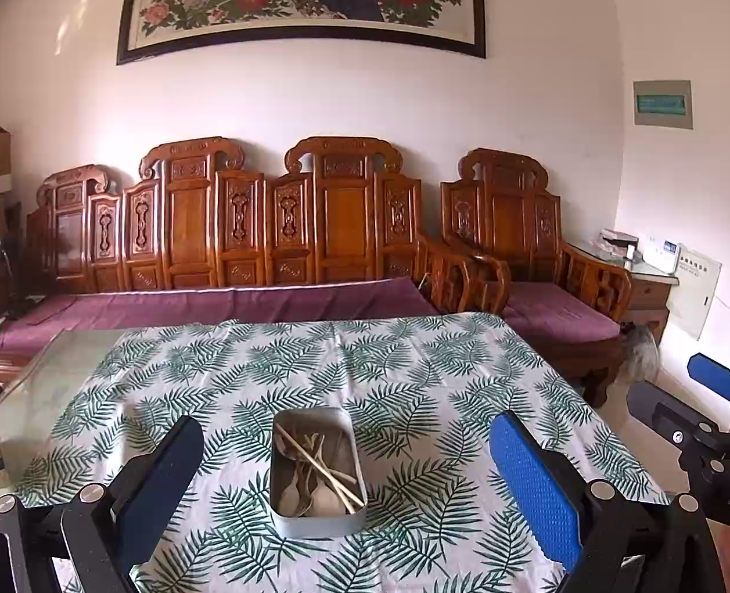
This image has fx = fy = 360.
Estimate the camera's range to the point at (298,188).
approximately 1.5 m
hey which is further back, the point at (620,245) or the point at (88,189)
the point at (620,245)
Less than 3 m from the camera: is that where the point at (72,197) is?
yes
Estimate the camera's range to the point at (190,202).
approximately 1.4 m
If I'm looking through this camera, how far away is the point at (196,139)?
approximately 1.4 m
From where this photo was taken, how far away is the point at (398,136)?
approximately 1.5 m
